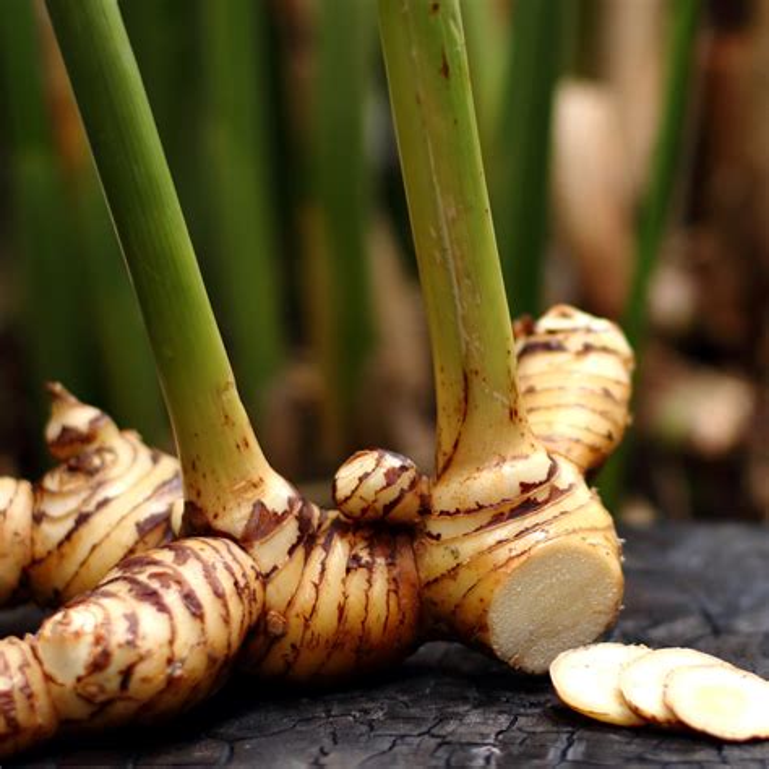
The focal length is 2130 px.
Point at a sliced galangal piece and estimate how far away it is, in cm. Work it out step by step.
Pixel: (654, 682)
Edges: (630, 706), (695, 649)
Span in pixels = sqrt((695 - 630)**2 + (706 - 649)**2) = 86 px
Actual span ~ 2.1 cm
Distance from the camera = focal length * actual span / span in pixels = 2130 * 2.1 / 86 = 52.0 cm
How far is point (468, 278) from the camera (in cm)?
52.6
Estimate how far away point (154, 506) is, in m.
0.563
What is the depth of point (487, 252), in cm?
52.5
